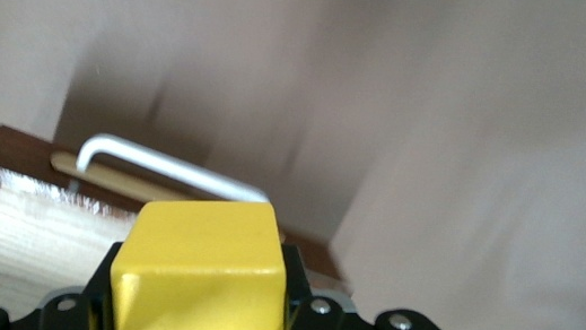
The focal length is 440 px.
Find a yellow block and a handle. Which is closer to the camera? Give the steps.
Yellow block: at (200, 276), depth ≈ 12.1 cm
Handle: at (209, 181), depth ≈ 37.8 cm
Depths: 12.1 < 37.8
Answer: yellow block
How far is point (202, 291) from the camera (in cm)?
12.1
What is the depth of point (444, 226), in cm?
55.0
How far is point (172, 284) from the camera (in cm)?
12.1
